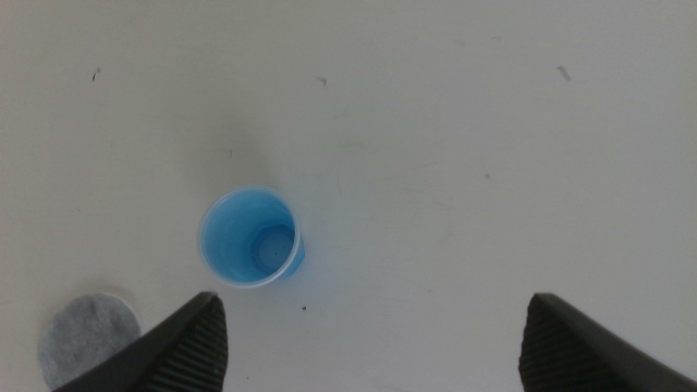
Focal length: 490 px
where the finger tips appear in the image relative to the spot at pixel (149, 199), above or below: Below
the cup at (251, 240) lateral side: Left
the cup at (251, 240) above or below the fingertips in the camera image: Above
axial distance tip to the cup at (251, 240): 26.7 cm
